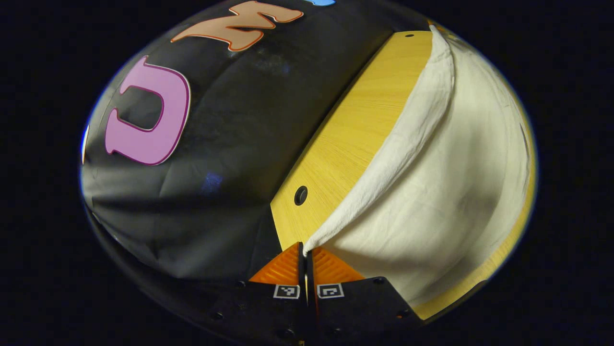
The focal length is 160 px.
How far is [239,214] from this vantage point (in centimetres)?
42.0

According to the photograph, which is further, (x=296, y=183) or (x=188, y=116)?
(x=296, y=183)

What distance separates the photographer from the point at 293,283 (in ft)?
0.223

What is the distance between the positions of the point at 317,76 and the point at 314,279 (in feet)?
1.495

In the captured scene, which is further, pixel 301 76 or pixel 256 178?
pixel 256 178

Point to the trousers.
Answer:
(446,192)

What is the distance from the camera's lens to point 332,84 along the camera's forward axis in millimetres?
361

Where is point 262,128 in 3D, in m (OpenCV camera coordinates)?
(-0.108, -0.135, 0.351)

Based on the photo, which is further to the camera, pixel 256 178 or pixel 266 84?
pixel 256 178

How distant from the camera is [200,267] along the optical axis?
0.351m

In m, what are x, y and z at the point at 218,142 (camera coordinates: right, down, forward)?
(-0.208, -0.094, 0.315)

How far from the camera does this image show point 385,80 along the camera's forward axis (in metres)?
0.279

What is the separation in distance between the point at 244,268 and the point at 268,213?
0.276 meters

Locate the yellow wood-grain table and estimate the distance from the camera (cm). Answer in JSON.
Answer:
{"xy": [355, 129], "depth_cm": 31.3}

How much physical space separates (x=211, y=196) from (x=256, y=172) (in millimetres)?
150

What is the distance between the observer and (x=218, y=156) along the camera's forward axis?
13.00 inches

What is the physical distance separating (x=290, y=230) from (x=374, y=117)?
35.0 cm

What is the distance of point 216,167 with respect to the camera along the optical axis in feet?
1.111

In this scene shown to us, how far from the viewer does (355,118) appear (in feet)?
1.066
